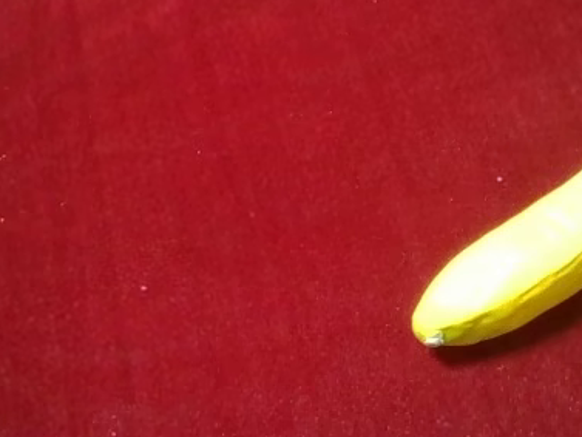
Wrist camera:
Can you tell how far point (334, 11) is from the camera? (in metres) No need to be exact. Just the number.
0.48

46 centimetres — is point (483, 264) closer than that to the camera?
Yes

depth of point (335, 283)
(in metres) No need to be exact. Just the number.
0.40

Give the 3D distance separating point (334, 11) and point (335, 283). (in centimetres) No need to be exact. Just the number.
16

